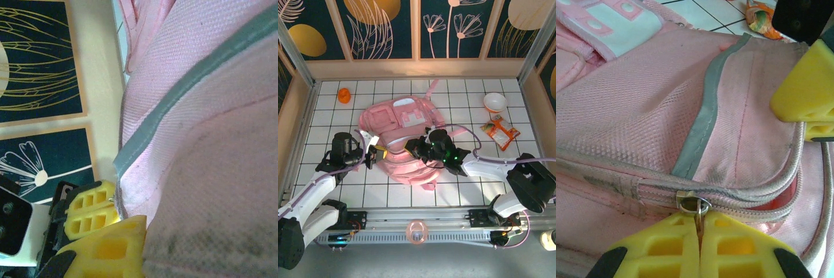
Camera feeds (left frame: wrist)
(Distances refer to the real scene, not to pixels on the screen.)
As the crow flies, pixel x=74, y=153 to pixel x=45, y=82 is 0.202m.
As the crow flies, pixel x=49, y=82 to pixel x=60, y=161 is 0.213m.
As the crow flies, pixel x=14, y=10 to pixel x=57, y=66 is 0.169m.
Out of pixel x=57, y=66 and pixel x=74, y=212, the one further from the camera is pixel x=57, y=66.
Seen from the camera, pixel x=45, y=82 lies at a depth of 0.612m.
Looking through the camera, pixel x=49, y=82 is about 0.615m away.
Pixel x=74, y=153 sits 0.630m from the camera.
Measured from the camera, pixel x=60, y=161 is 0.618m away.
